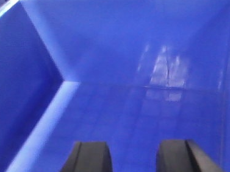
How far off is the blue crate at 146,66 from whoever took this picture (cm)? Its depth is about 49.5 centimeters.
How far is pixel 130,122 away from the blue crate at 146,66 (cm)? Roughly 9.8 centimeters in a straight line.
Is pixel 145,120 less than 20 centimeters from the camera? no
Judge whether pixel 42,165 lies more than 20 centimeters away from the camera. yes
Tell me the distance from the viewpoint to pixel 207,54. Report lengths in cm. Approximately 44.5 centimeters.
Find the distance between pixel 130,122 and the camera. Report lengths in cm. 47.2 centimeters from the camera.
